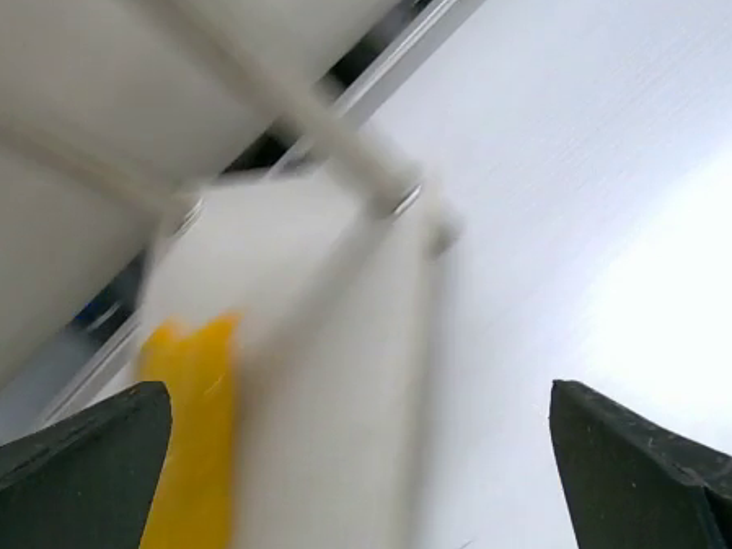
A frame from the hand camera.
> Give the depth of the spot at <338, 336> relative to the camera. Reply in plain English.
Maybe 13.5 in.
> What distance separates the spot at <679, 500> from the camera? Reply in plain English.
3.3 in from the camera.
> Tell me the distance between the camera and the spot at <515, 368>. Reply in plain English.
The camera is 14.1 in from the spot at <515, 368>.
